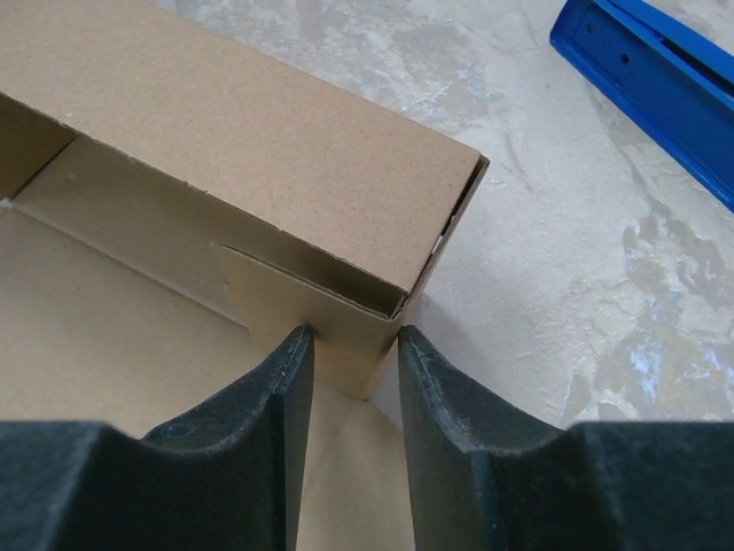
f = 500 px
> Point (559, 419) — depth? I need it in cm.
Roughly 19.9 cm from the viewpoint.
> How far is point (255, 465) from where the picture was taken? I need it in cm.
It's roughly 6.5 cm from the lens.
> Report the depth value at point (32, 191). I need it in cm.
It's roughly 22.0 cm from the lens.
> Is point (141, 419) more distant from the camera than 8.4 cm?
yes
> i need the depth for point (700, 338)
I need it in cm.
Point (700, 338) sits about 21.9 cm away.
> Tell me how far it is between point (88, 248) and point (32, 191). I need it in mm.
approx 42 mm
